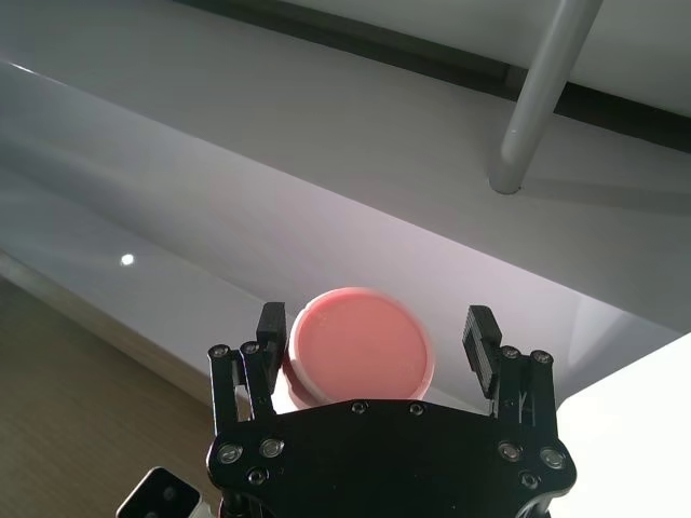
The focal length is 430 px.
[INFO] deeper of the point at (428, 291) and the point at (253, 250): point at (253, 250)
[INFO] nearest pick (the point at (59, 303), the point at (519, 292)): point at (519, 292)
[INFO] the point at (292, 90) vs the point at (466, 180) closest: point at (466, 180)
